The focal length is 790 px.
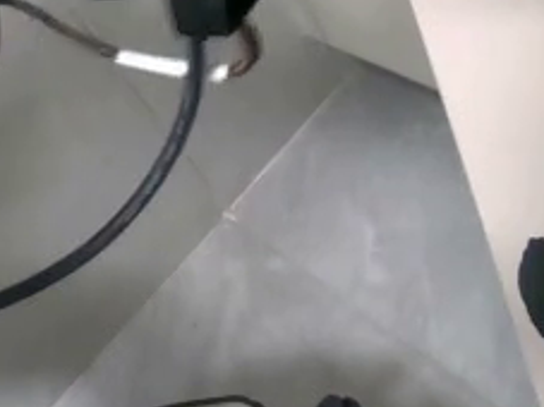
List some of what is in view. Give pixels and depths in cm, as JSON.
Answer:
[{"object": "floor", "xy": [372, 305], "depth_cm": 88.4}]

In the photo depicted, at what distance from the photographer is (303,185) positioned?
1.009 m

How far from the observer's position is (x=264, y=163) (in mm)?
1048

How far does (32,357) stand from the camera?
0.953 metres

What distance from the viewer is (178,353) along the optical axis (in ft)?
3.125

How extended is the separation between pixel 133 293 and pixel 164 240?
0.266 feet

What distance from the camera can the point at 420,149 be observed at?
3.190ft

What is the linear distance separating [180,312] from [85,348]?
0.447 feet

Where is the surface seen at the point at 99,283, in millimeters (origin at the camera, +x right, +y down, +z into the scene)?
(-216, 100, 956)

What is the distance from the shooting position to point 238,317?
944 millimetres

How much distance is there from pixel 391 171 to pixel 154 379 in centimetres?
38.5

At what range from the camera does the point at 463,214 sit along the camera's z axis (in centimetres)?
90.8

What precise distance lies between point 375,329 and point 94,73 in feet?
1.336

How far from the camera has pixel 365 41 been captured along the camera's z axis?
2.874ft

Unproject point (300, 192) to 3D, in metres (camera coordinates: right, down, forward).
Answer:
(0.033, -0.012, 1.006)
